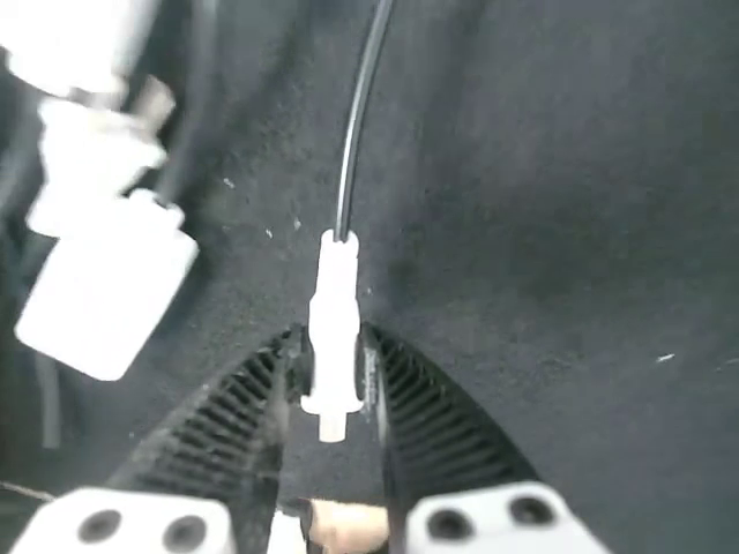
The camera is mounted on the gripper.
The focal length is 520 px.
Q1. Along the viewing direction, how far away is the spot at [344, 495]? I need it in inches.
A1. 7.8 inches

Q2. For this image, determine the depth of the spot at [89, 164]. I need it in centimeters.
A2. 12.4 centimeters

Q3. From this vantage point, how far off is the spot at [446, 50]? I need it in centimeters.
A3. 12.0 centimeters

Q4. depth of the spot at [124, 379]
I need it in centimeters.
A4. 17.5 centimeters

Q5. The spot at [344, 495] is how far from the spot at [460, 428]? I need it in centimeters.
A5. 12.1 centimeters

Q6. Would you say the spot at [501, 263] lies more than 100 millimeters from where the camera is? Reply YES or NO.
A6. YES

